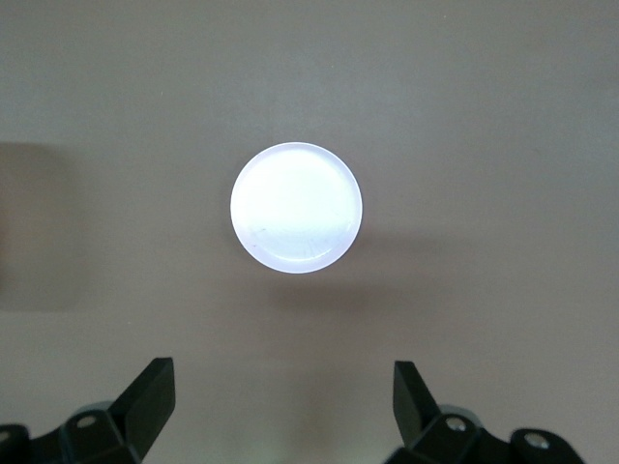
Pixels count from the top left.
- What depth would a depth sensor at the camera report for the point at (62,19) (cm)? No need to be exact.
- Around 51 centimetres.
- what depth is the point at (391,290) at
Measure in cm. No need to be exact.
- Around 56 centimetres.
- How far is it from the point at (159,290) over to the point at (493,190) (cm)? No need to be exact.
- Around 52 centimetres.
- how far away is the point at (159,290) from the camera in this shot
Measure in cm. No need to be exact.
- Around 57 centimetres.
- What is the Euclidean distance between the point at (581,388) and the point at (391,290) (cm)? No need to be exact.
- Around 34 centimetres.
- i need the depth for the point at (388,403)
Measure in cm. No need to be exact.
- Around 59 centimetres.
